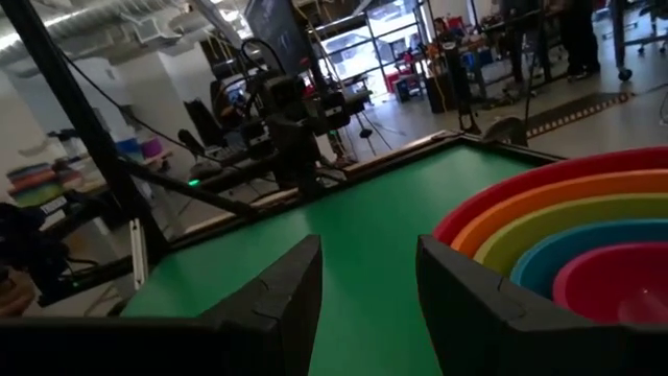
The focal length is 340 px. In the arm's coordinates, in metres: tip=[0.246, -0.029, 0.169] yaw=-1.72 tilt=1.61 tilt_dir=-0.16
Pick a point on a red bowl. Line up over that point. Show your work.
Red bowl: pixel (611, 283)
Going straight down, the gripper lands: below the picture
Offset right in the picture ≈ 0.139 m
Offset up in the picture ≈ 0.100 m
Picture right, in the arm's axes = (cos(yaw), sin(yaw)) = (cos(-1.72), sin(-1.72)) = (-0.149, -0.989)
Picture up, in the arm's axes = (-sin(yaw), cos(yaw)) = (0.989, -0.149)
Move = offset right × picture right + offset up × picture up = 0.139 × (-0.149, -0.989) + 0.100 × (0.989, -0.149) = (0.078, -0.152) m
Goal = tip + move = (0.246, -0.029) + (0.078, -0.152) = (0.324, -0.181) m
Length of the move = √(0.078² + (-0.152)²) = 0.171 m
Already lined up (within 0.02 m)? 0.171 ≥ 0.02, so no
